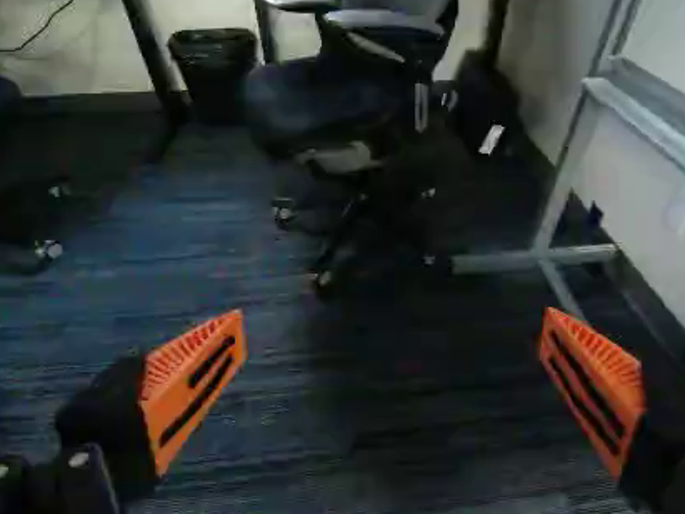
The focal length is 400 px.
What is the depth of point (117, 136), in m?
1.934
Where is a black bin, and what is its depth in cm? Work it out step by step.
Position in the image: (214, 59)
Endpoints: (212, 29), (212, 122)
Apparent span = 122 - 29 = 93 px
Actual span ≈ 43.1 cm
Depth = focal length × actual span / apparent span = 400 × 43.1 / 93 = 185.4 cm
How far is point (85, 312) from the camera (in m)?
1.179
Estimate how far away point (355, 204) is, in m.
1.361
